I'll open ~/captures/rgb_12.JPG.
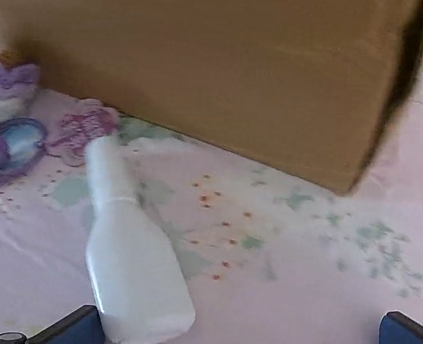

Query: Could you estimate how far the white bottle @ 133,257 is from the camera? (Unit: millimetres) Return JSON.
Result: {"value_mm": 147}
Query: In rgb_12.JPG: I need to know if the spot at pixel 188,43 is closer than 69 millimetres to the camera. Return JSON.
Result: {"value": false}
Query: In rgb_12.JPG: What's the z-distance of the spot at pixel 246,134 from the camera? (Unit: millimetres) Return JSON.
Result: {"value_mm": 180}
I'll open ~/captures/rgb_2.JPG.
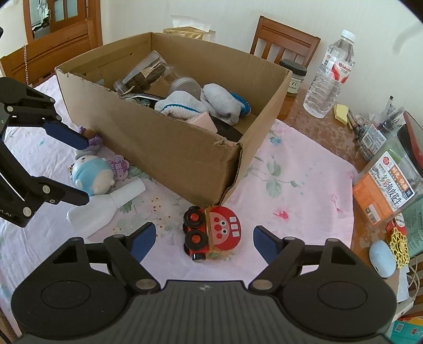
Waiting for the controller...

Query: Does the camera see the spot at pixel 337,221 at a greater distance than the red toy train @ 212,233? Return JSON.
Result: {"value": true}
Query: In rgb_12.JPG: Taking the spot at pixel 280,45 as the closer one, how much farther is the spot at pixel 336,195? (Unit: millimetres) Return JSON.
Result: {"value_mm": 45}
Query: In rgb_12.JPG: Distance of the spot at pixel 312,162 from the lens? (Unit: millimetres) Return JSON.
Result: {"value_mm": 173}
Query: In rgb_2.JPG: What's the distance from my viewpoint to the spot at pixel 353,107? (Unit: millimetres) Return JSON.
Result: {"value_mm": 917}
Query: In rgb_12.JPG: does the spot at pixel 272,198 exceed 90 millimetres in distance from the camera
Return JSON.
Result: {"value": true}
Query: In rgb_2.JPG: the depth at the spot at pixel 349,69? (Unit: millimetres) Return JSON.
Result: {"value_mm": 271}
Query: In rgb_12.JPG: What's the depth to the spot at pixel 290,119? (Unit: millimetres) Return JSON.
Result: {"value_mm": 159}
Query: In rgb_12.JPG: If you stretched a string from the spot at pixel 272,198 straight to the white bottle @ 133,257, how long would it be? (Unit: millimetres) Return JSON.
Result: {"value_mm": 65}
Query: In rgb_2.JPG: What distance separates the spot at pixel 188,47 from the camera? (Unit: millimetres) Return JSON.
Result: {"value_mm": 296}
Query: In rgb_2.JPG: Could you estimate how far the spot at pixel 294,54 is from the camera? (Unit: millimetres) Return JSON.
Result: {"value_mm": 904}
